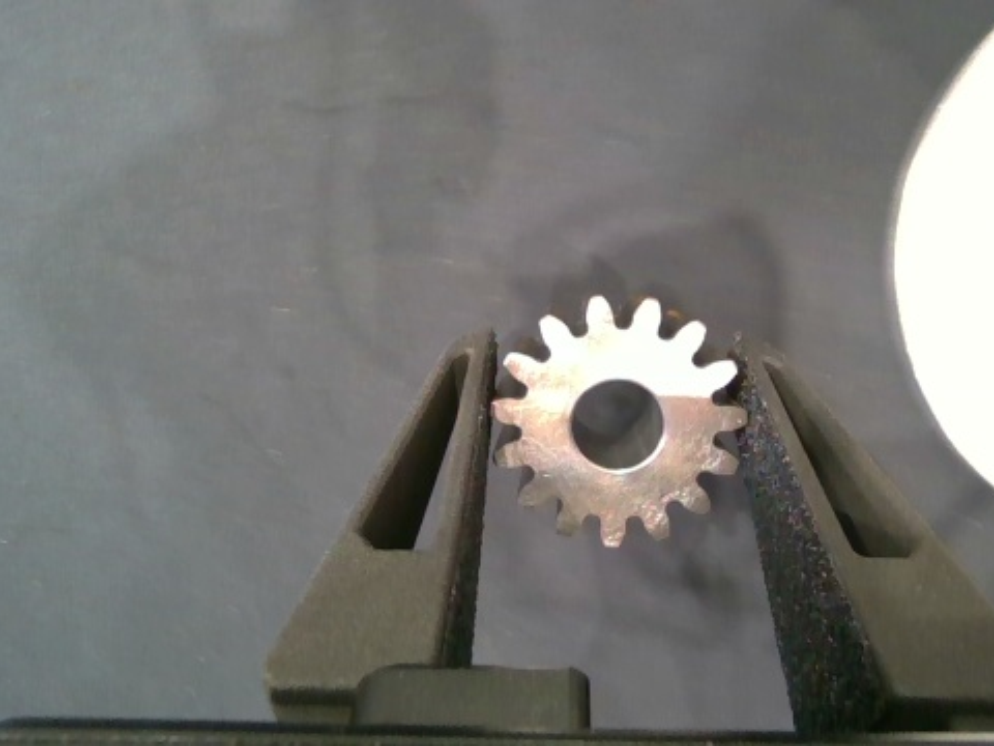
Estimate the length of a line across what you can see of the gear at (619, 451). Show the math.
True span ≈ 3.8 cm
Edge pixels: (619, 328), (619, 543)
Span in pixels = 543 - 328 = 215 px
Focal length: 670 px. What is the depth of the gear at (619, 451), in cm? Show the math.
Depth = focal length × true span / span in pixels = 670 × 3.8 / 215 = 11.8 cm
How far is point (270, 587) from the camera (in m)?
0.171
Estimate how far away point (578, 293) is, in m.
0.156
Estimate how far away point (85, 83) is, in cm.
15.8
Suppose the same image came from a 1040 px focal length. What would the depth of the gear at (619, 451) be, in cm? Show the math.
Depth = focal length × true span / span in pixels = 1040 × 3.8 / 215 = 18.4 cm
